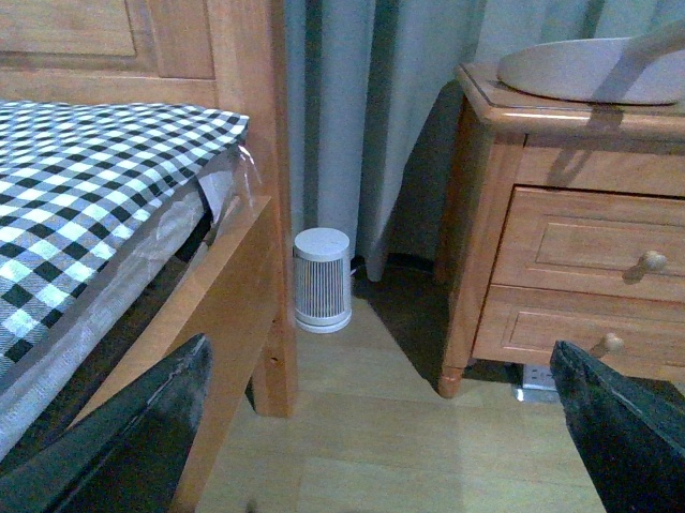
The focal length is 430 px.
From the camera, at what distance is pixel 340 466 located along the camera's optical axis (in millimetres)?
647

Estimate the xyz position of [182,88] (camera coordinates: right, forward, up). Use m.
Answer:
(-0.164, 0.438, 0.172)

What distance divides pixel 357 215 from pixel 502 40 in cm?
42.5

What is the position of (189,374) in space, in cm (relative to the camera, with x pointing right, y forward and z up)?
(-3.2, 8.8, -2.5)

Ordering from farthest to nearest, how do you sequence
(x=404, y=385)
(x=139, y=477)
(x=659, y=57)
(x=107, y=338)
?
1. (x=404, y=385)
2. (x=659, y=57)
3. (x=107, y=338)
4. (x=139, y=477)

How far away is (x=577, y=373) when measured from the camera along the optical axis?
90mm

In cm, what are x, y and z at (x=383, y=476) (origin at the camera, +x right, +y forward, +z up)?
(6.1, 63.4, -33.0)

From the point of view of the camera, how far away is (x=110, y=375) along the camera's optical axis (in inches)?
9.55

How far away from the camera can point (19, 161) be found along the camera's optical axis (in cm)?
27.5

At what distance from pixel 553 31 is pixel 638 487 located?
2.741 feet

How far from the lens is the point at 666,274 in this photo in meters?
0.53

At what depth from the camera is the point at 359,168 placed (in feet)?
2.87

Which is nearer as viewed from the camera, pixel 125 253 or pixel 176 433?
pixel 176 433

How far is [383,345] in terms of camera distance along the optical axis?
87.2cm

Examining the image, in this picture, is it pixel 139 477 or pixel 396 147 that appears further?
pixel 396 147

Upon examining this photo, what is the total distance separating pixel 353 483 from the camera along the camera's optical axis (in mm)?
625

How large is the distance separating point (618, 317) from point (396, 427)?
1.225 ft

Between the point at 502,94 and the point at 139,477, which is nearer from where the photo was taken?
the point at 139,477

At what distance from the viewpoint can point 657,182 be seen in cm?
47.7

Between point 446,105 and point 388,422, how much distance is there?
0.61 meters

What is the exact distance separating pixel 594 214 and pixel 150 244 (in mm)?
488

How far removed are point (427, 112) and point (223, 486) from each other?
2.465ft

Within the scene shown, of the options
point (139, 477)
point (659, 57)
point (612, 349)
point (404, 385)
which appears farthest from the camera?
point (404, 385)
